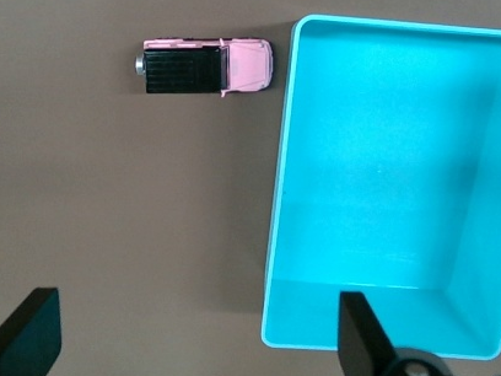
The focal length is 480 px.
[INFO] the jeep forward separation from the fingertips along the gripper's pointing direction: 11.8 inches
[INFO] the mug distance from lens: not found
